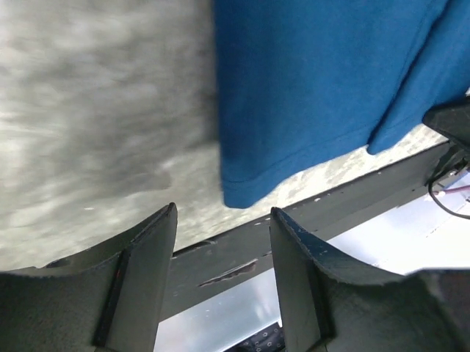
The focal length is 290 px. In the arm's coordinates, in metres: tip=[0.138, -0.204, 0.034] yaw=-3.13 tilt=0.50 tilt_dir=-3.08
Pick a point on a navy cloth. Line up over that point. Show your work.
Navy cloth: pixel (324, 78)
Where the gripper would land: (200, 175)
Error right in the picture ≈ 0.067 m
Error up in the picture ≈ 0.049 m
Picture right, in the arm's axes = (cos(yaw), sin(yaw)) = (cos(-3.13), sin(-3.13)) = (-1.000, -0.012)
Picture up, in the arm's axes = (-sin(yaw), cos(yaw)) = (0.012, -1.000)
Move = error right × picture right + error up × picture up = 0.067 × (-1.000, -0.012) + 0.049 × (0.012, -1.000) = (-0.066, -0.050) m
Goal = tip + move = (0.138, -0.204) + (-0.066, -0.050) = (0.072, -0.254) m
Distance to move = √((-0.066)² + (-0.050)²) = 0.083 m
Lined up already (within 0.02 m)? 0.083 ≥ 0.02, so no
